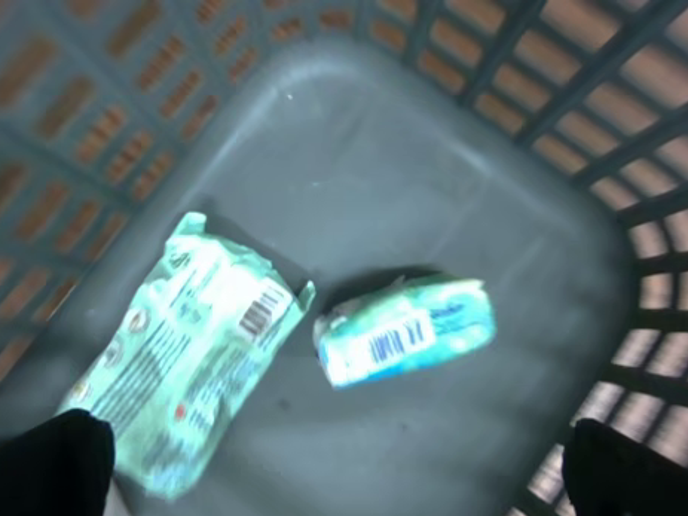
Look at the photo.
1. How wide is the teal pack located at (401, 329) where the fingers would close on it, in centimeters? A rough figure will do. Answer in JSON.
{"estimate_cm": 4}
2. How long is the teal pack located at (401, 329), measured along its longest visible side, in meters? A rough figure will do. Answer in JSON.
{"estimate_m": 0.08}
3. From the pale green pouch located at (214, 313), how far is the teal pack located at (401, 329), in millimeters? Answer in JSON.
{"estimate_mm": 87}
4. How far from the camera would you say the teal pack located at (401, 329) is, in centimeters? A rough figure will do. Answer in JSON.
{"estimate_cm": 20}
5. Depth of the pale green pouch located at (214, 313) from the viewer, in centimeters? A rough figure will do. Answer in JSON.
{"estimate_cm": 22}
